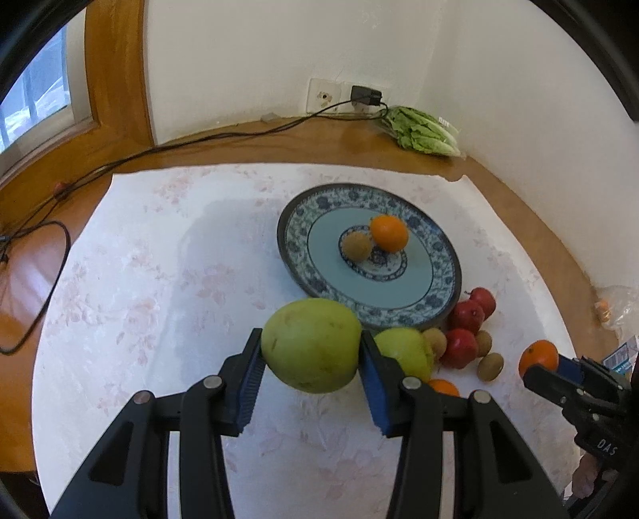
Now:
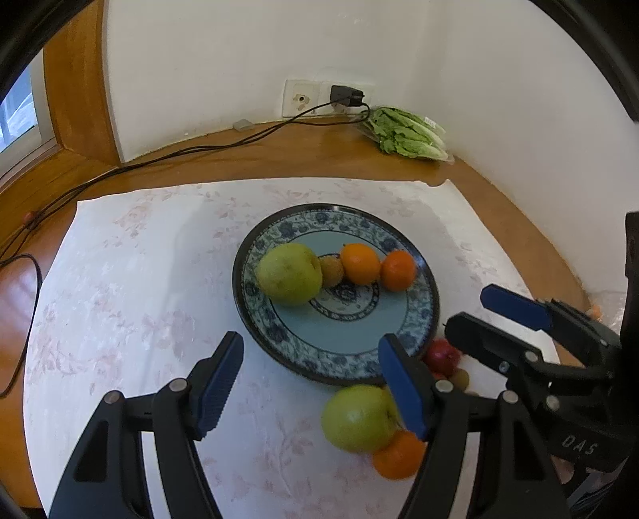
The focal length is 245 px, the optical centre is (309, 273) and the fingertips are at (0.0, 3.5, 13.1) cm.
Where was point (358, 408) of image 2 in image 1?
[402, 343]
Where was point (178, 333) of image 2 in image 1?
[220, 284]
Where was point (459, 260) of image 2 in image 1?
[476, 242]
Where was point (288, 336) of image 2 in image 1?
[327, 288]
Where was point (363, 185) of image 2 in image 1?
[387, 174]
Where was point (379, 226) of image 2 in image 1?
[405, 206]
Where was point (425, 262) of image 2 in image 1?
[447, 239]
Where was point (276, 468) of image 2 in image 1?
[313, 418]
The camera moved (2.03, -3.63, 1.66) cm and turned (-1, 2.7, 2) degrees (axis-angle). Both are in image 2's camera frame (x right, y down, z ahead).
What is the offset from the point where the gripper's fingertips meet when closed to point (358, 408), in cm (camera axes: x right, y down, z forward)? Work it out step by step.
Same point in image 1: (402, 343)
Lens distortion: too large to triangulate
Depth ~ 11.3 cm
Right of the camera ~ 2.6 cm
Down from the camera ~ 7.1 cm
Offset = (right, down, depth) - fingertips = (2.6, 7.1, 11.3) - (0.0, 3.5, 13.1) = (2.6, 3.6, -1.8) cm
Between the fingers? no
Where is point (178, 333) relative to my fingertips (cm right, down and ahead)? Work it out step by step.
Same point in image 1: (220, 284)
Lens distortion: too large to triangulate
Depth ~ 15.8 cm
Right of the camera ~ -9.6 cm
Down from the camera ~ 4.4 cm
Offset = (right, down, depth) - fingertips = (-9.6, 4.4, 15.8) - (0.0, 3.5, 13.1) = (-9.6, 0.9, 2.7) cm
Between the fingers? no
